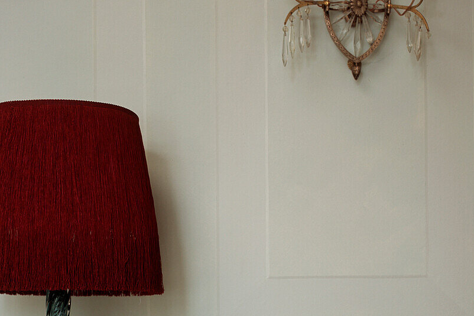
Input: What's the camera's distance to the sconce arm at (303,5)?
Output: It's roughly 1.90 meters from the lens.
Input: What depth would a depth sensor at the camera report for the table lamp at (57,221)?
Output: I'd say 1.57 meters.
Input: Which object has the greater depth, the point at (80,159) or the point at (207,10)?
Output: The more distant is the point at (207,10).
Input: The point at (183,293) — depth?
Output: Around 1.94 meters.
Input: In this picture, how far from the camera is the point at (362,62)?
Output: Approximately 1.94 meters.
